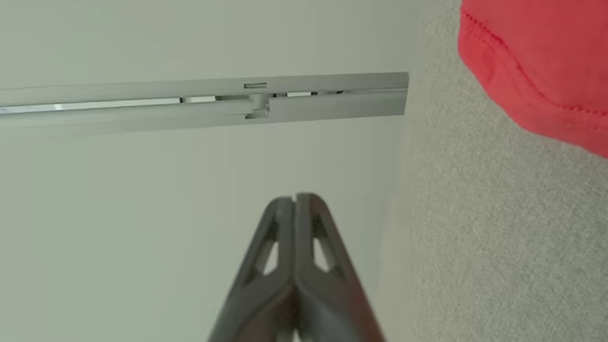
<question>What is the distance between the camera and point (526, 112)? Round it. Tell me briefly.</question>
<answer>Point (526, 112) lies at roughly 17 cm from the camera.</answer>
<question>Is point (136, 209) farther from the camera than point (43, 37)?</question>
<answer>yes</answer>
<question>Need to know if point (155, 200) is further from the camera than point (455, 160).</question>
<answer>yes</answer>
<question>what depth is point (416, 152) at
Round it. Tell me briefly.</question>
<answer>The range from the camera to point (416, 152) is 40 cm.</answer>
